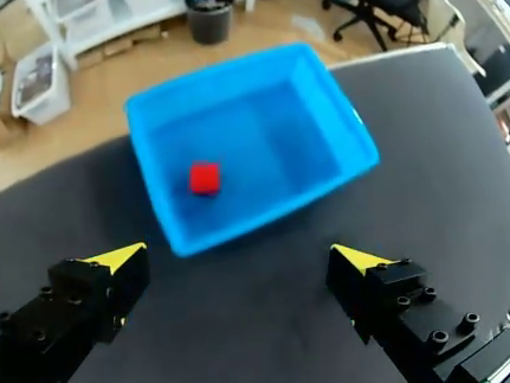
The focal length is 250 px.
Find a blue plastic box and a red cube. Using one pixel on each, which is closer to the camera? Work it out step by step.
Blue plastic box: at (268, 115), depth ≈ 32.2 cm
Red cube: at (205, 173), depth ≈ 25.9 cm
Comparison: 25.9 < 32.2
Closer: red cube
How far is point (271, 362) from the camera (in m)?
0.224
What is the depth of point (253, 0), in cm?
128.5
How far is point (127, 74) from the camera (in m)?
1.169
